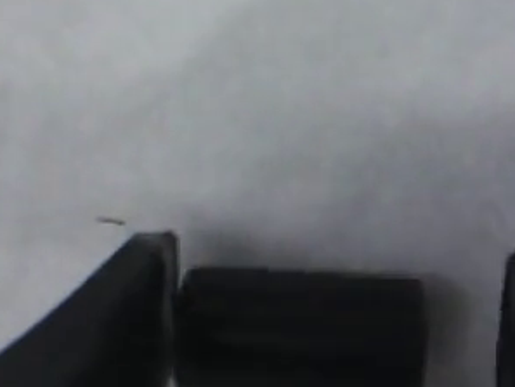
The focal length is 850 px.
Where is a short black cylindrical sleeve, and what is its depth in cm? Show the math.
Position in the image: (300, 339)
Edges: (175, 330), (426, 342)
Size in the image = √((426 − 175)² + (342 − 330)²) = 251 px
Actual size ≈ 3.3 cm
Depth = focal length × actual size / size in the image = 850 × 3.3 / 251 = 11.2 cm
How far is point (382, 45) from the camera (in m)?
0.123
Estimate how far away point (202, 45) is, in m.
0.124
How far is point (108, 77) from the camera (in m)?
0.124
